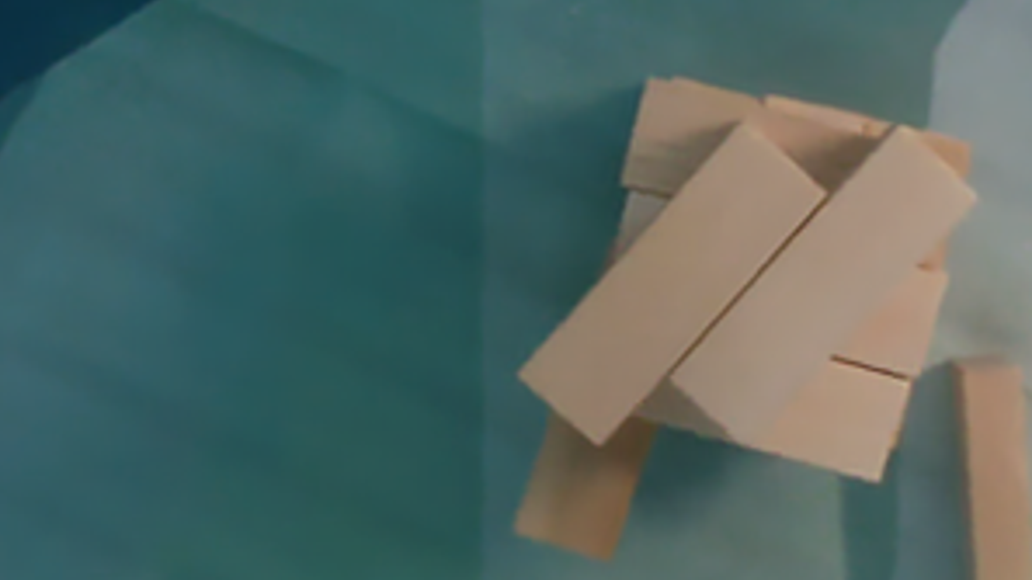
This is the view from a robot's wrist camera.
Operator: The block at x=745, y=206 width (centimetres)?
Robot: It's about 2.4cm across.
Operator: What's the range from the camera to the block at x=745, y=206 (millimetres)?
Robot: I'd estimate 341mm.
